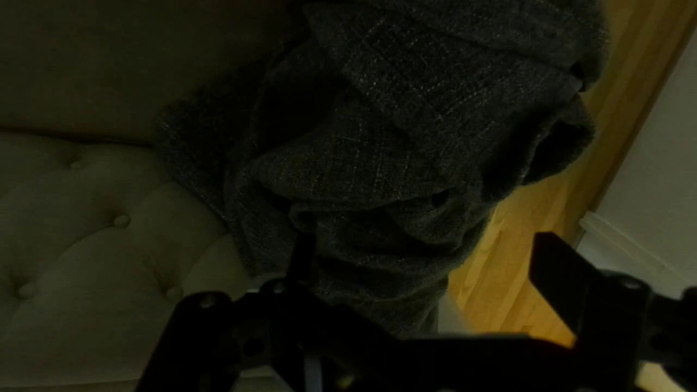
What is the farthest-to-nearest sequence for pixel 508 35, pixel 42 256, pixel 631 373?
pixel 42 256, pixel 508 35, pixel 631 373

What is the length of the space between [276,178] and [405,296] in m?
0.21

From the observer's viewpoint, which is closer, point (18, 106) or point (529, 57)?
point (529, 57)

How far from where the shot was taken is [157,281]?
0.51m

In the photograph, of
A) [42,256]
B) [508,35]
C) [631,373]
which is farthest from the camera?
[42,256]

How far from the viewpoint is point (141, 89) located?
569mm

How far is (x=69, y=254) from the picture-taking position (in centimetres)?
49.4

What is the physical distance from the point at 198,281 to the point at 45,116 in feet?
1.06

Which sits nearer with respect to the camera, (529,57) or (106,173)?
(529,57)

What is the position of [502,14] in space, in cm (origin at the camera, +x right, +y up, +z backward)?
(12.8, 15.5, -33.8)

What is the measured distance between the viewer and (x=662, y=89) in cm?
140.0

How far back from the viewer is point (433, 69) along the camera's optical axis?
348 mm

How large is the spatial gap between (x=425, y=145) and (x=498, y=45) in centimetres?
10.5

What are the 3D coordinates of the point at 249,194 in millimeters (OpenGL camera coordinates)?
(-129, 5, -509)

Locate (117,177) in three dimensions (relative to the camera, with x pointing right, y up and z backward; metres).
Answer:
(-0.340, 0.030, -0.582)

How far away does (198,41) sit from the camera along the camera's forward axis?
548mm

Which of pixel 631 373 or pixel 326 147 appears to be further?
pixel 326 147

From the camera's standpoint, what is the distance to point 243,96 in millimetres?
580

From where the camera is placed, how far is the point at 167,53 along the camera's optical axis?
54.8 centimetres

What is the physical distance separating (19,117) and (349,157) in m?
0.49

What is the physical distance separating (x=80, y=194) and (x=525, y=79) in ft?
1.86

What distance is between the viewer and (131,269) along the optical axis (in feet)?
1.67

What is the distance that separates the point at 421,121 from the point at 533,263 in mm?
219
